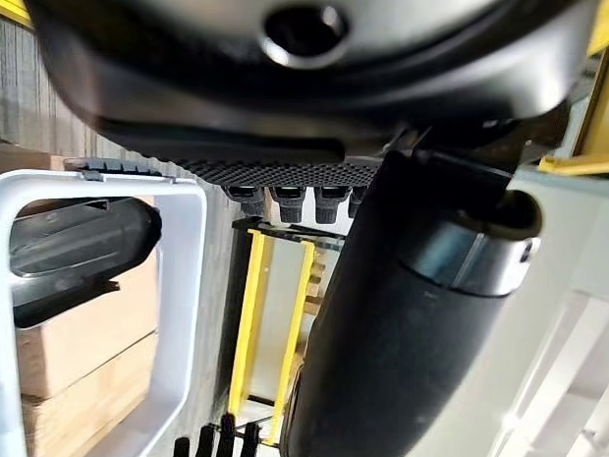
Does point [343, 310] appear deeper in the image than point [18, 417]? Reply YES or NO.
NO
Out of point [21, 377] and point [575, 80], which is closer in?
Looks like point [575, 80].
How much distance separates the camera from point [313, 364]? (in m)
Looks like 0.076 m.
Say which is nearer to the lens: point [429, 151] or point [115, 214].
That would be point [429, 151].
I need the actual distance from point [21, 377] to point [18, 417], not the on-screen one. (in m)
My estimate is 0.144 m.
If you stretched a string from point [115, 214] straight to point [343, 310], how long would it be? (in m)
My estimate is 0.518 m.
